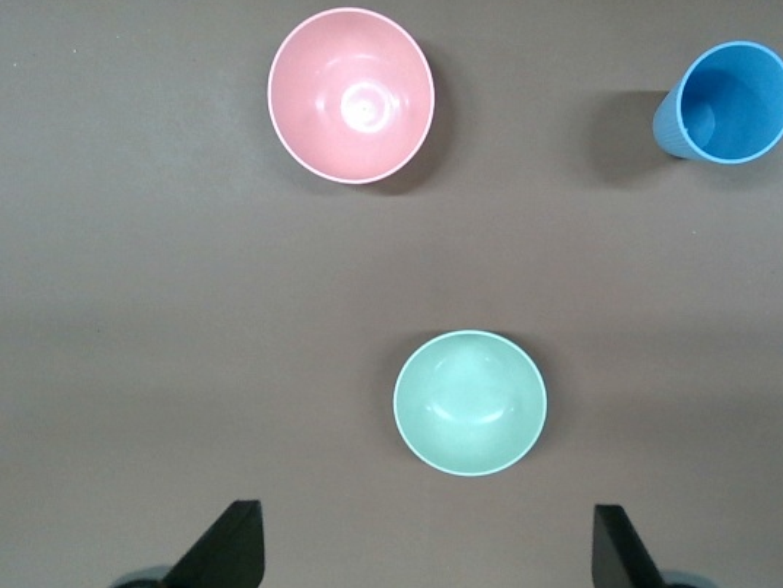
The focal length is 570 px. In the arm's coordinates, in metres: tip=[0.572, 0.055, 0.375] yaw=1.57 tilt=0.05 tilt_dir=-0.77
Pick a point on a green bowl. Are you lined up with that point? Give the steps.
Green bowl: pixel (471, 397)
Going straight down, the gripper lands at: (470, 313)
Error right in the image: about 0.001 m
Error up in the image: about -0.082 m
Image right, in the arm's axes = (cos(yaw), sin(yaw)) = (cos(1.57), sin(1.57)) = (0.001, 1.000)
Image up, in the arm's axes = (-sin(yaw), cos(yaw)) = (-1.000, 0.001)
Move = error right * image right + error up * image up = 0.001 * (0.001, 1.000) + (-0.082) * (-1.000, 0.001) = (0.082, 0.001) m
Target = tip + move = (0.572, 0.055) + (0.082, 0.001) = (0.654, 0.056) m
Distance to move = sqrt(0.082^2 + 0.001^2) = 0.082 m
Lined up (within 0.02 m)? 0.082 >= 0.02, so no
